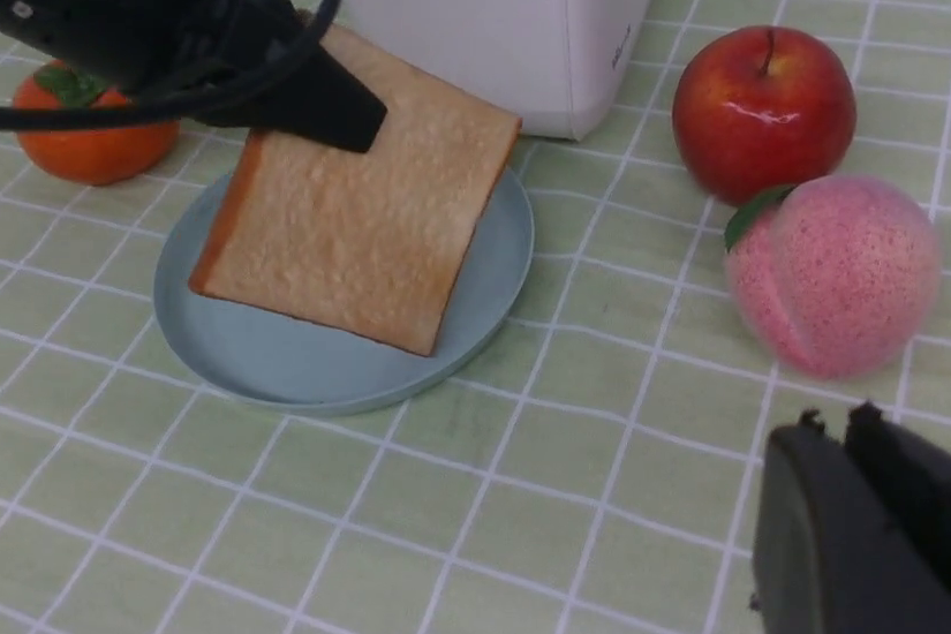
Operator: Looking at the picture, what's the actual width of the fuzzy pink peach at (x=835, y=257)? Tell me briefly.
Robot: Measured across, the fuzzy pink peach at (x=835, y=257) comes to 7.8 centimeters.
